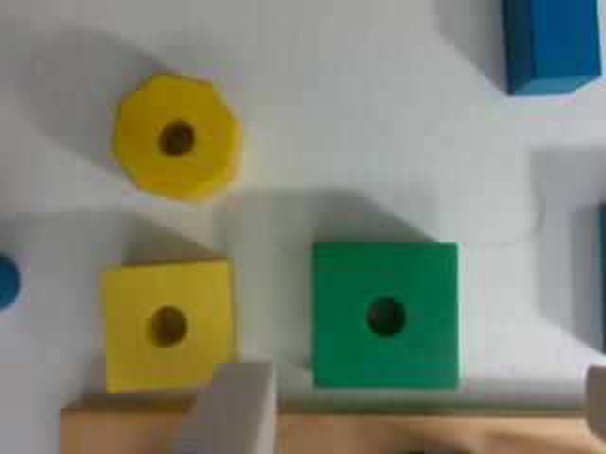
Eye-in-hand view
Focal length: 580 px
Input: Measured from the camera, what are the coordinates of the yellow octagon along x right, y down, z forward? Please use m.
Output: (-0.058, -0.040, 0.264)
